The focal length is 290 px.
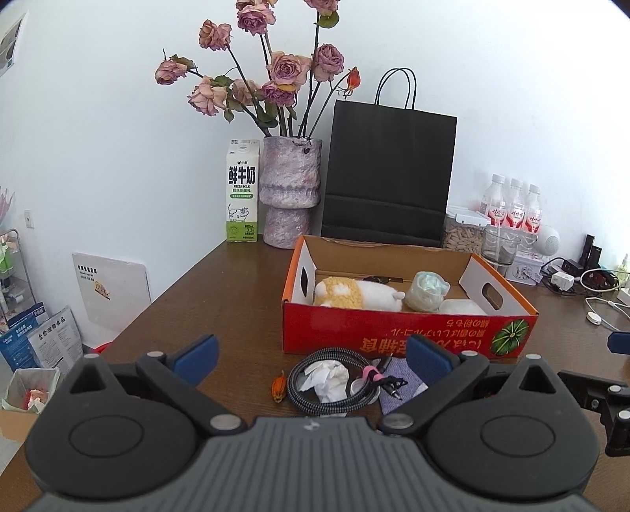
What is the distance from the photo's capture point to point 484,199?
23.96 inches

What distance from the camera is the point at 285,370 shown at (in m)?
0.307

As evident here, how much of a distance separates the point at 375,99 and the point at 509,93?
0.368 m

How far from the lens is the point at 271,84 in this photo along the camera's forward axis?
432mm

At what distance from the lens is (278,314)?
1.333 feet

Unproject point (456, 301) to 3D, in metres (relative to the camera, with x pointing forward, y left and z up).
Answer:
(0.379, -0.203, -0.053)

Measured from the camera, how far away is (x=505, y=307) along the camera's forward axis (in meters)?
0.370

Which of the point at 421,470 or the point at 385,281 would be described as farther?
the point at 385,281

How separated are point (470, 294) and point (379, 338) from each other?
27.2 cm

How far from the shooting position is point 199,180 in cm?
73.0

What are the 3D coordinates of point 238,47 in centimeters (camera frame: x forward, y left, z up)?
(58.3, 18.8, 54.9)

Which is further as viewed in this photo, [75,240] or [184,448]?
[75,240]

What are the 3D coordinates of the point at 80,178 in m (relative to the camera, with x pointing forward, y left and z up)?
(0.776, 0.831, 0.305)

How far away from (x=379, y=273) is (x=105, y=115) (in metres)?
0.944

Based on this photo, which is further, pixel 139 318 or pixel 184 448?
pixel 139 318

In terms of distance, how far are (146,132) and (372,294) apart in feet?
2.521

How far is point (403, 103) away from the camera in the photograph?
23.34 inches

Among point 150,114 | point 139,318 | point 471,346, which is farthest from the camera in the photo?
point 150,114

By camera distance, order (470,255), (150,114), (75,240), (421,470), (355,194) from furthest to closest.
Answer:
1. (75,240)
2. (150,114)
3. (355,194)
4. (470,255)
5. (421,470)

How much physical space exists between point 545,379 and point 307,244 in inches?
18.09

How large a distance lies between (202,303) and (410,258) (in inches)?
14.20

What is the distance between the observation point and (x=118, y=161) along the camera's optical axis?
737 mm

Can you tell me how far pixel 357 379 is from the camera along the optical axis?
286 millimetres
